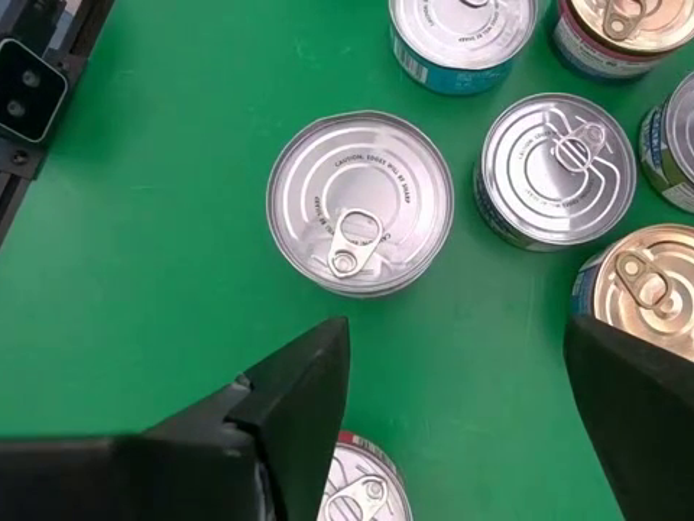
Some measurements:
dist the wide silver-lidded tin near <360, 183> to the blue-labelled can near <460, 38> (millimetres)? 113
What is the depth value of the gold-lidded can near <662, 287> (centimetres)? 24.0
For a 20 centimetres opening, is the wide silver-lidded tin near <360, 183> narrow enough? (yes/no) Yes.
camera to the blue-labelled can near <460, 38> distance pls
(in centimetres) 26.3
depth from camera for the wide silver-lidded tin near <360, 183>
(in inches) 8.5
